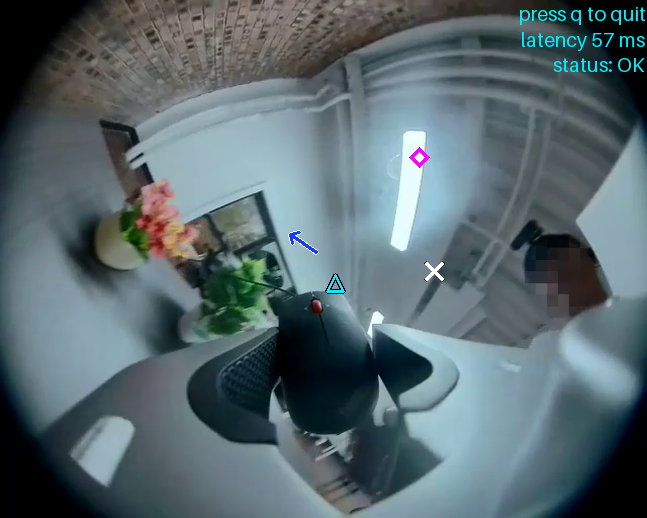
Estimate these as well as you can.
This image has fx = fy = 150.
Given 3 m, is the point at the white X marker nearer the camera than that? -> Yes.
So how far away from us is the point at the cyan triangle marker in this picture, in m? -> The depth of the point at the cyan triangle marker is 4.31 m.
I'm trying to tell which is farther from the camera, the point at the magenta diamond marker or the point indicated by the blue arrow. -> Between the point at the magenta diamond marker and the point indicated by the blue arrow, the greater distance from the camera belongs to the point indicated by the blue arrow.
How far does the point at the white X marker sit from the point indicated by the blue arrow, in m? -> The point indicated by the blue arrow and the point at the white X marker sit about 2.29 m from each other.
